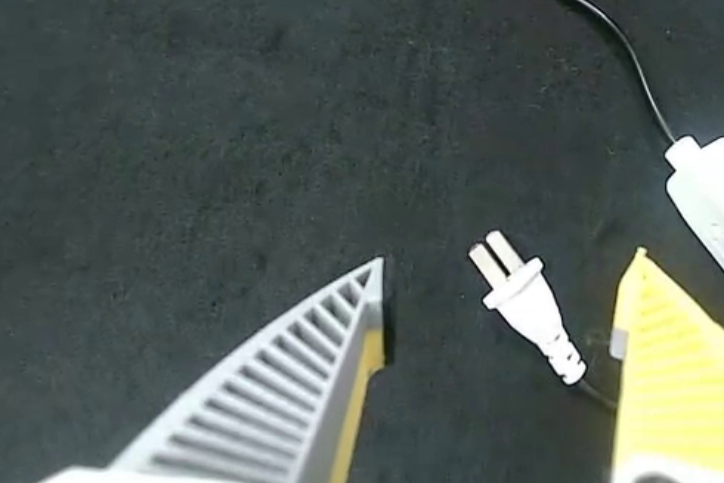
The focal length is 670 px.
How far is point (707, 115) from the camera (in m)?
0.255
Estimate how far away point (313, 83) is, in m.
0.255
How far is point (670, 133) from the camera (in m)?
0.249
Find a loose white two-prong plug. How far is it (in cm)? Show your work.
Pixel: (525, 302)
Edges: (490, 232), (545, 358)
Span in pixels = √((545 - 490)² + (358 - 232)²) = 137 px
Physical span ≈ 4.5 cm
Depth = focal length × physical span / span in pixels = 670 × 4.5 / 137 = 22.0 cm
